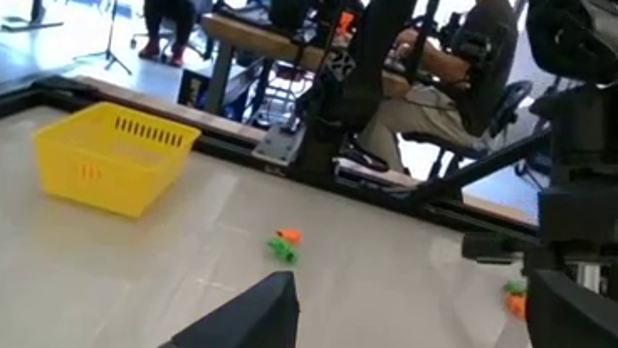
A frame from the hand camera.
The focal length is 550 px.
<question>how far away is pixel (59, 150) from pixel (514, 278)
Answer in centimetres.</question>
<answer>53.3 centimetres</answer>
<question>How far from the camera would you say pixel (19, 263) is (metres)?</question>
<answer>0.436 metres</answer>
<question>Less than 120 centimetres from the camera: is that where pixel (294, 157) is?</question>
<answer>Yep</answer>
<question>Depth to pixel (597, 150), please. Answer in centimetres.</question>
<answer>37.6 centimetres</answer>
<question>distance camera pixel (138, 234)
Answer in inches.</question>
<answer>20.6 inches</answer>
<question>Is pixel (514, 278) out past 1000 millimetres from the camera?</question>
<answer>Nope</answer>
